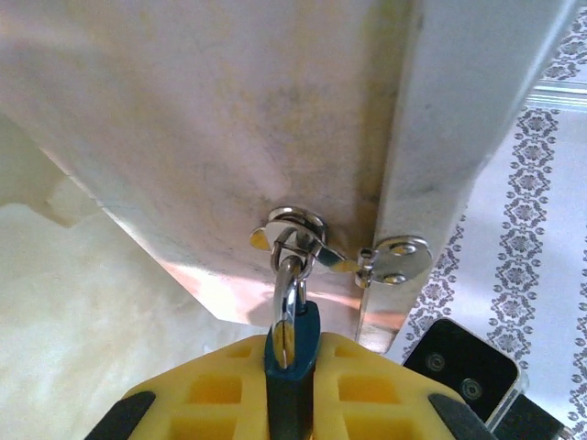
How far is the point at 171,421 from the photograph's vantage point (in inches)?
2.25

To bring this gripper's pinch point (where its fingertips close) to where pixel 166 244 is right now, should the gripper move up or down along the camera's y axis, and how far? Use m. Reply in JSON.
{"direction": "up", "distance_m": 0.028}

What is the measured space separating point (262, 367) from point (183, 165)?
43 mm

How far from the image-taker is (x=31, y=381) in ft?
0.329

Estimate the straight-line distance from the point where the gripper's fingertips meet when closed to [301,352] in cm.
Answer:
2.4

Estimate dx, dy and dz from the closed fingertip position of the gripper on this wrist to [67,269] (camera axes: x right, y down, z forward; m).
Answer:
(-0.065, -0.020, 0.011)

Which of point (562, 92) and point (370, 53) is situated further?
point (562, 92)

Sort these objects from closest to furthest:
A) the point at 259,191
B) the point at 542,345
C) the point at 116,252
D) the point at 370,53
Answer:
1. the point at 370,53
2. the point at 259,191
3. the point at 116,252
4. the point at 542,345

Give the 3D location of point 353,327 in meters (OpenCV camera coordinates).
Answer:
(0.023, 0.036, 0.125)

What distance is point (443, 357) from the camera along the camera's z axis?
0.544ft

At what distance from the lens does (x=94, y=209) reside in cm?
11.1

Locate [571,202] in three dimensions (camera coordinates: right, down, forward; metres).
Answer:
(0.520, -0.038, 0.652)

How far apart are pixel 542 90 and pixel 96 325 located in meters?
0.840

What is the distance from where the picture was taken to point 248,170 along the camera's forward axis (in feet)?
0.202

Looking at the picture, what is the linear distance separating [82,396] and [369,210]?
0.119 meters

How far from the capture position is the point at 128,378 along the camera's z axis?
145 mm

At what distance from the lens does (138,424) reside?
55mm

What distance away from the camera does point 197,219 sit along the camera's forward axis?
84mm

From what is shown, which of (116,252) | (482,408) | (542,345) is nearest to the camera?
(116,252)

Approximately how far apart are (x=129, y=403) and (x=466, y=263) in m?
0.708

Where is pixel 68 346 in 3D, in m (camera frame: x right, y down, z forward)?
(-0.068, 0.039, 0.111)

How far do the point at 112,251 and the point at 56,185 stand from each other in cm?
3.3

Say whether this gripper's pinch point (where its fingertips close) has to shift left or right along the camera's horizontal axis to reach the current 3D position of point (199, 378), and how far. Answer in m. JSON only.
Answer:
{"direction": "left", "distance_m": 0.018}

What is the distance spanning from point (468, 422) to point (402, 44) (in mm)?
55

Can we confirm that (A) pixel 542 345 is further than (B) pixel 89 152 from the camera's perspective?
Yes

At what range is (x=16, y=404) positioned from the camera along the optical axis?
9.7 centimetres

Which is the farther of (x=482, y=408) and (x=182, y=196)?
(x=482, y=408)
